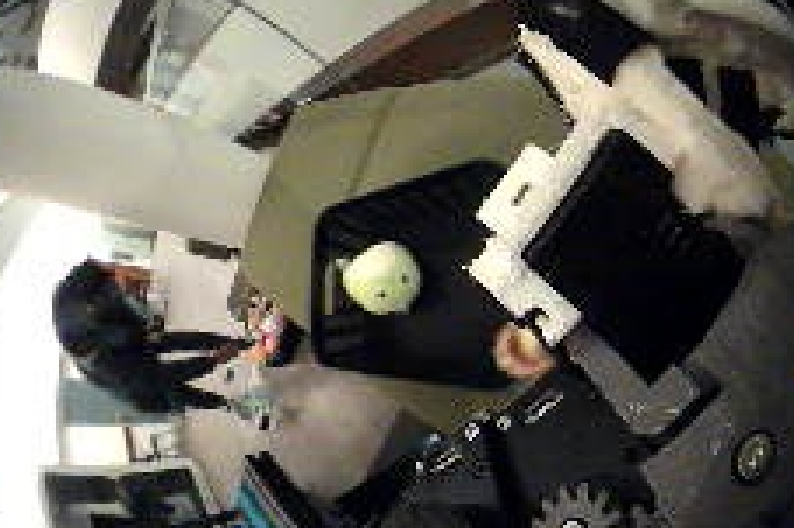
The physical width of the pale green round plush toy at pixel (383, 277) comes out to 121 mm.
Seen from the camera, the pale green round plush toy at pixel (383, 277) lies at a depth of 431 mm.
